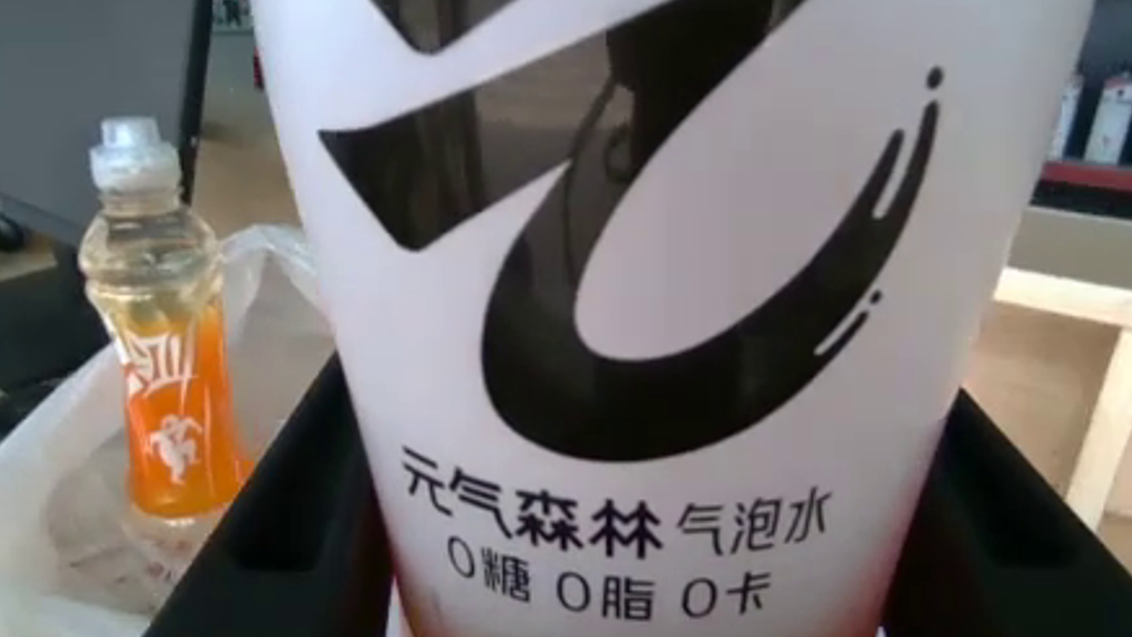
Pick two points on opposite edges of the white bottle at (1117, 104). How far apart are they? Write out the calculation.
Physical size ≈ 19.4 cm
Endpoints: (1100, 162), (1129, 65)
Size in pixels = √((1129 - 1100)² + (162 - 65)²) = 101 px
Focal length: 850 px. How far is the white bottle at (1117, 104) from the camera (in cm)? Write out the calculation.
Depth = focal length × physical size / size in pixels = 850 × 19.4 / 101 = 163.3 cm
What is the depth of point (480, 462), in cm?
7.3
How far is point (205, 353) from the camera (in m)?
0.445
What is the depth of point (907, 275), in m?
0.063
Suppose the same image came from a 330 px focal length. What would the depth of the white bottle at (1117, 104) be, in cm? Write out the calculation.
Depth = focal length × physical size / size in pixels = 330 × 19.4 / 101 = 63.4 cm
